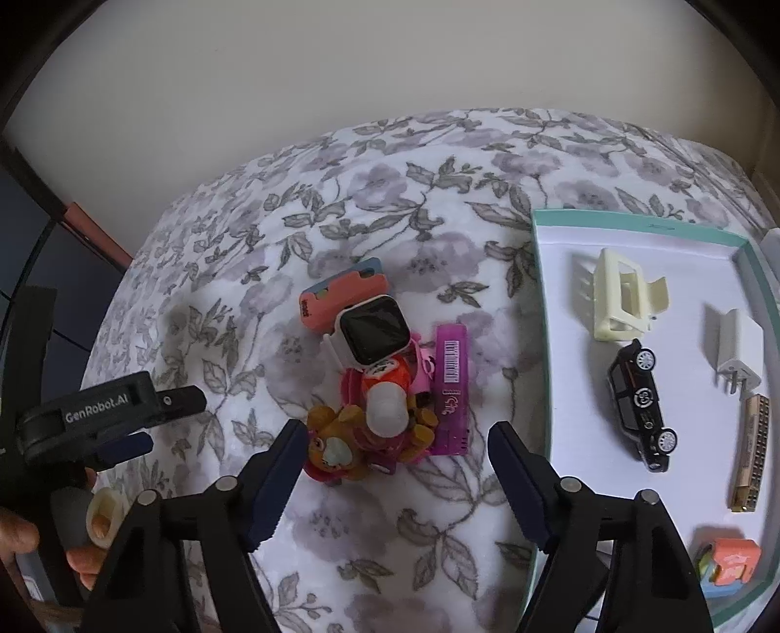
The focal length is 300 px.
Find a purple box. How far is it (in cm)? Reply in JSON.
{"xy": [451, 389], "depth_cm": 16.9}
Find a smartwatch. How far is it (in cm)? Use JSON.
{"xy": [373, 335], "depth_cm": 15.7}
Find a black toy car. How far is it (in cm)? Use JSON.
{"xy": [641, 403], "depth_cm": 11.0}
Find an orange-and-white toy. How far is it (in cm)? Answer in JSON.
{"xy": [385, 399], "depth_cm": 13.2}
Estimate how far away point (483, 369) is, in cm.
17.8
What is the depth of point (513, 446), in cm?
8.8
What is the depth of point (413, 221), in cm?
24.7
